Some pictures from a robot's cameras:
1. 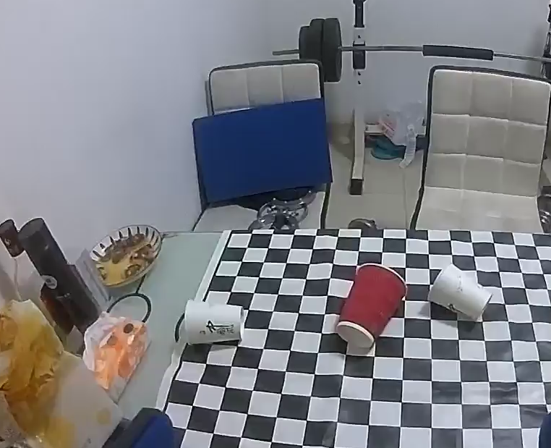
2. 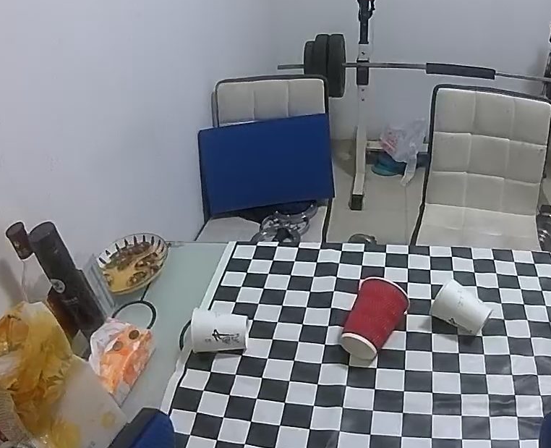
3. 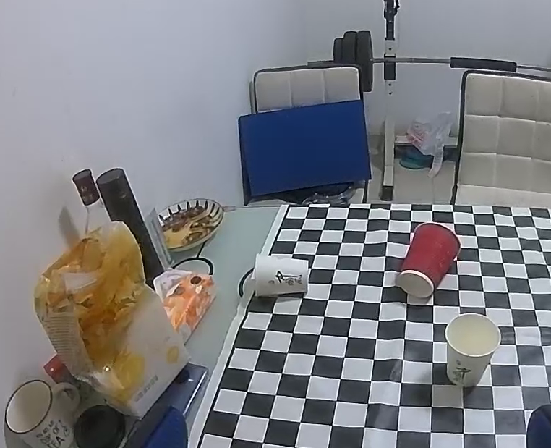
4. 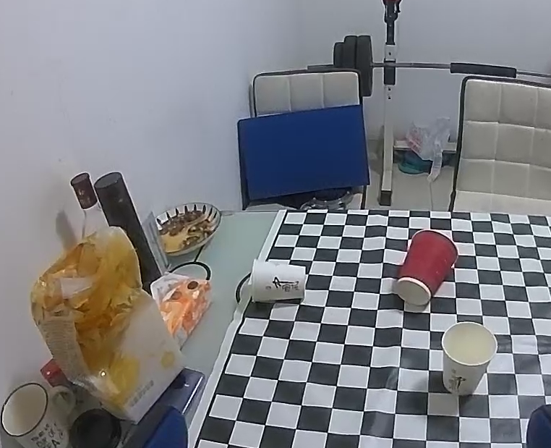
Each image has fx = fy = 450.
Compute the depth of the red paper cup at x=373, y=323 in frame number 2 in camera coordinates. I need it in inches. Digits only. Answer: 25.4
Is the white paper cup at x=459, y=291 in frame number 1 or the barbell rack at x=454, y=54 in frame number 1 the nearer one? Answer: white paper cup
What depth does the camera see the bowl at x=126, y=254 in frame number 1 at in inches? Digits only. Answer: 36.1
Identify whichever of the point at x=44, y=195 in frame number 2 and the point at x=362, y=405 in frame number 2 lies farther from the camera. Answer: point at x=44, y=195 in frame number 2
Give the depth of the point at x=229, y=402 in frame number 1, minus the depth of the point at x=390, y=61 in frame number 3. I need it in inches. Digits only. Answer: -58.1
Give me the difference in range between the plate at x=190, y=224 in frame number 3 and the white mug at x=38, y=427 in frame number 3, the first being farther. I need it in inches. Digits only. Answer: 18.2
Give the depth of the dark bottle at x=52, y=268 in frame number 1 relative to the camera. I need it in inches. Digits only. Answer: 25.3
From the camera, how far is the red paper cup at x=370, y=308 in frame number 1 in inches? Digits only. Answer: 25.1
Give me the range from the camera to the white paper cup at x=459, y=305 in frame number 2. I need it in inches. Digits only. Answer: 26.0
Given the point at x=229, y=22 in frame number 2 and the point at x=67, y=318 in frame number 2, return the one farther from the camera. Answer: point at x=229, y=22 in frame number 2
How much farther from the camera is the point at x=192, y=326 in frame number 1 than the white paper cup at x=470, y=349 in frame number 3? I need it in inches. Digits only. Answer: 6.7
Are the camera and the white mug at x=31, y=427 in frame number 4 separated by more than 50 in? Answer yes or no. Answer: no
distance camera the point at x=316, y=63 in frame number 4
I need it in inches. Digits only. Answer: 95.4
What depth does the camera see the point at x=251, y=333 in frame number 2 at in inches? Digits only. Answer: 29.3
